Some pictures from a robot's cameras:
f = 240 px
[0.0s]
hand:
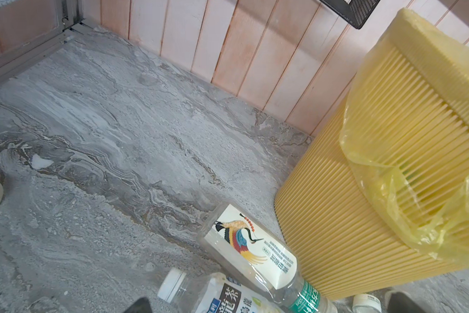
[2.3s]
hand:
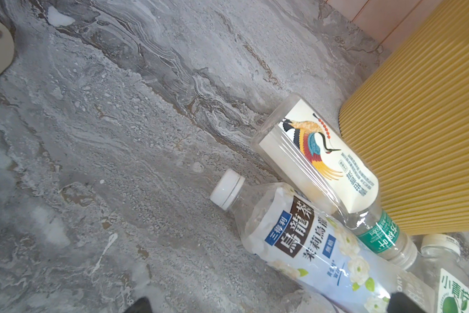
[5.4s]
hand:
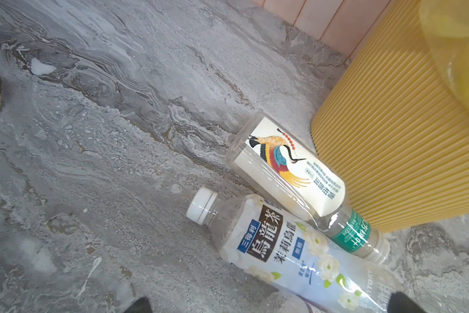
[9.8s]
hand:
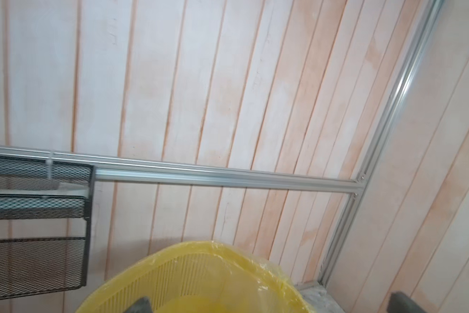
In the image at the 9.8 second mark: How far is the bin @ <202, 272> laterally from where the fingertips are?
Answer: Left by 11 centimetres
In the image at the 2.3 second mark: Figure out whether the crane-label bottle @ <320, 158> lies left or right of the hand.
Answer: Right
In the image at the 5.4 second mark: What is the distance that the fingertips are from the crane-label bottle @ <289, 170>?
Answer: 16 centimetres
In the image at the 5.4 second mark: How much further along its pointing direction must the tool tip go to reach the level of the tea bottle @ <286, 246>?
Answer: 9 centimetres
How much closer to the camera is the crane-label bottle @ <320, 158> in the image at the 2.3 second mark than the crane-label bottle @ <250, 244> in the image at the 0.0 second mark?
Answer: 7 centimetres
